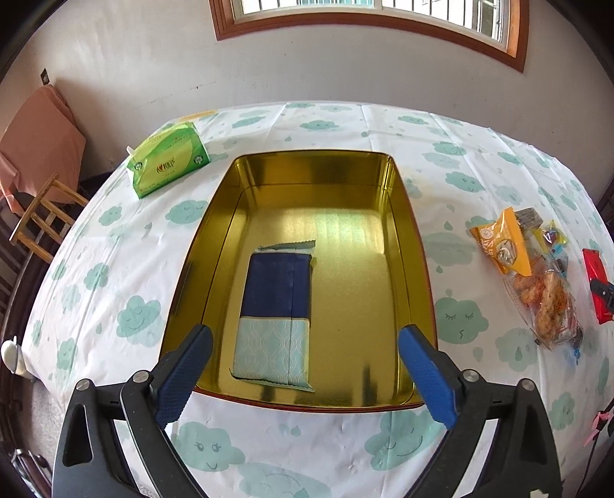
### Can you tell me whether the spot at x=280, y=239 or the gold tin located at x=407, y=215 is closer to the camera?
The gold tin located at x=407, y=215.

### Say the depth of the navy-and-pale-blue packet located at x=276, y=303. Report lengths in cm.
17.5 centimeters.

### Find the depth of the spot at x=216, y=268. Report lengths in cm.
21.7 centimeters.

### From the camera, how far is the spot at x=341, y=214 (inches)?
9.7 inches.

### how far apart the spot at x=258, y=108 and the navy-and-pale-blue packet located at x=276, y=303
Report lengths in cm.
48.6 centimeters.

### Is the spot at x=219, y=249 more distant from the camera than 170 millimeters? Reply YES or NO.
YES.

